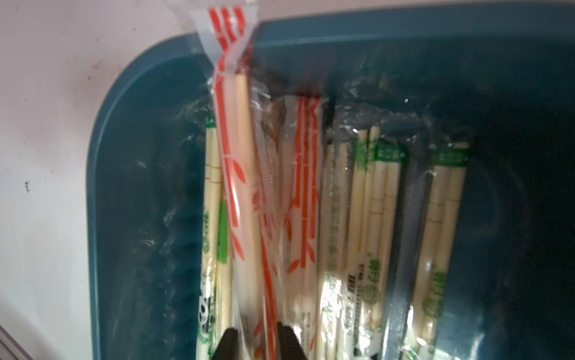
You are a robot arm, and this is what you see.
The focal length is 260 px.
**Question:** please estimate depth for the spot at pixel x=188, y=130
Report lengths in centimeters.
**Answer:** 11.7 centimeters or so.

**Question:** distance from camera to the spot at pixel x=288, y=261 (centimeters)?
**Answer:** Close to 11.9 centimeters.

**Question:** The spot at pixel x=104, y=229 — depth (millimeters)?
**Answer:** The depth is 105 millimeters.

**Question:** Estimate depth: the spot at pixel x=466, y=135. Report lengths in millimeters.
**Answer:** 100 millimeters, roughly.

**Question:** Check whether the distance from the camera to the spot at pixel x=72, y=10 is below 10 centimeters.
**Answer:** No.

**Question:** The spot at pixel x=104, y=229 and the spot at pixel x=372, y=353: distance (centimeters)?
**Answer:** Looks like 12.7 centimeters.

